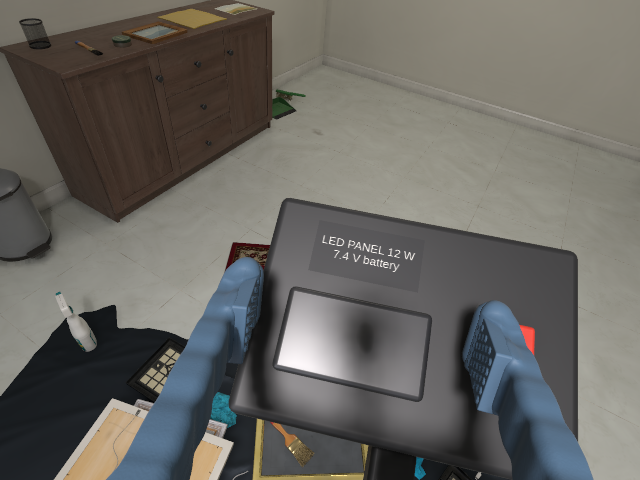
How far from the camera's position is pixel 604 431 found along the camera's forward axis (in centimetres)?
144.2

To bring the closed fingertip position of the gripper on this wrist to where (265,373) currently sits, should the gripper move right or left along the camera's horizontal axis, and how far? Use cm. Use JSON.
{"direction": "left", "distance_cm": 4.7}

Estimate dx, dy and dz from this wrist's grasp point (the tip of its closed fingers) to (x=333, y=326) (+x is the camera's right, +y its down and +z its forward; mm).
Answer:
(-14, 8, 3)

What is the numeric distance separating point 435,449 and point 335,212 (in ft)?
0.424

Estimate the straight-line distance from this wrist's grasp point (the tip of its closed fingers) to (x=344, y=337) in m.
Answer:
0.015

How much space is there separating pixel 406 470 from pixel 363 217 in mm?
128

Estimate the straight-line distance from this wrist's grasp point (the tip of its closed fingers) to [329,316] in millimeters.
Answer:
16

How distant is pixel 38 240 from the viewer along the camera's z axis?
1804 millimetres

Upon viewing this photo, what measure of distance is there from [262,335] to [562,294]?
160 millimetres

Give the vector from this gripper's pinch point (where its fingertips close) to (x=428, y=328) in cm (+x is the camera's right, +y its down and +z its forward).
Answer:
(3.1, 0.8, 0.2)

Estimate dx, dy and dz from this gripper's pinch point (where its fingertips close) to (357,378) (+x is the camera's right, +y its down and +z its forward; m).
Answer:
(-0.003, 0.029, -0.004)

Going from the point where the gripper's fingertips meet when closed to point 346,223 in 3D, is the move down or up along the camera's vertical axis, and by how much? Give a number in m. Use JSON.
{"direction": "up", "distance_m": 0.042}

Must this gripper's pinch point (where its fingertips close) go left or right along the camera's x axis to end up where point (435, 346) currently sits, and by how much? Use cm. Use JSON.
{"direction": "right", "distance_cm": 3.9}

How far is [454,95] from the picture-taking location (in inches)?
136.15

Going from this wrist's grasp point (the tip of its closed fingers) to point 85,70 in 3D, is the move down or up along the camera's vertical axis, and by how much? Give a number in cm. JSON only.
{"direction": "up", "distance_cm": 72.2}

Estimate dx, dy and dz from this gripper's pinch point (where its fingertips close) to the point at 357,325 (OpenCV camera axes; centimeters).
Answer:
(-0.2, 0.7, 0.3)

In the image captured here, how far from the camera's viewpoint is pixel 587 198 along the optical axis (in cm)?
257.8

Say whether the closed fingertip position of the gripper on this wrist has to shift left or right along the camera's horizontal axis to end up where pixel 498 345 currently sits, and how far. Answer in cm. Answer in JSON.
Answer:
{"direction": "right", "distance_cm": 4.5}

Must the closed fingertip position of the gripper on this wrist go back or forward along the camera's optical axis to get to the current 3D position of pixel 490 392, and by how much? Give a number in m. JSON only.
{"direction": "back", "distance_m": 0.038}

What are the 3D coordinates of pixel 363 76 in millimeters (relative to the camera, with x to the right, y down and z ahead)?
(442, -1661, 3807)
